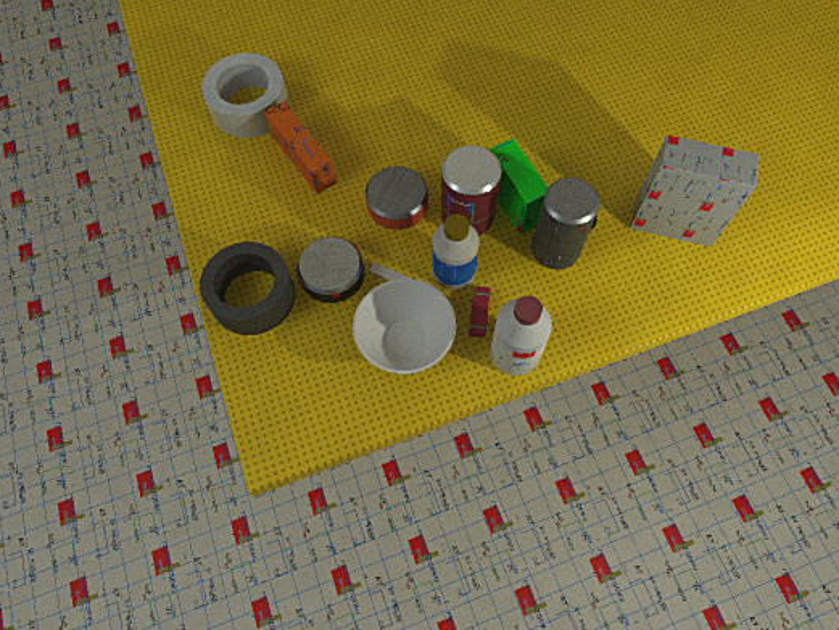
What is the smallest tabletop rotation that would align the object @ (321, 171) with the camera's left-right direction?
55 deg
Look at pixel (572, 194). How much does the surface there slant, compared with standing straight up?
90 deg
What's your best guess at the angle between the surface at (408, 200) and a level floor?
1 deg
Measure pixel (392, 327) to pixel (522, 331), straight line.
7.6 in
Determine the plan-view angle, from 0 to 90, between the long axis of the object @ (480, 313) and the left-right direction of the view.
82 deg
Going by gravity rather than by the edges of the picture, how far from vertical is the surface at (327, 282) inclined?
87 deg
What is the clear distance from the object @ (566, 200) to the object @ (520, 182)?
0.3 in
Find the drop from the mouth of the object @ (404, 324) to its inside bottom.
1.7 in
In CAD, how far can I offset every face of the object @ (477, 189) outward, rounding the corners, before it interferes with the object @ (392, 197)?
0.7 in
